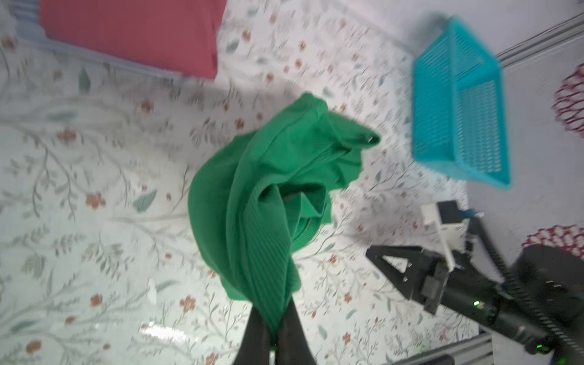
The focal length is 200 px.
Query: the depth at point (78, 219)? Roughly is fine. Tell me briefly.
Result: 23 cm, roughly.
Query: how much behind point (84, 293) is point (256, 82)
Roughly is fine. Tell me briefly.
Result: Looks like 12 cm.
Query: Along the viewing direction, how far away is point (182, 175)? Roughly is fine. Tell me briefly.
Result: Maybe 28 cm.
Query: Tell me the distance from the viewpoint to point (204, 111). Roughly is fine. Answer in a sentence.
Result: I'd say 30 cm.
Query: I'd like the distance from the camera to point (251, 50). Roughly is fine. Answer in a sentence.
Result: It's roughly 35 cm from the lens.
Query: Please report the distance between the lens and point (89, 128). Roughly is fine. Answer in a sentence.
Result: Its depth is about 24 cm.
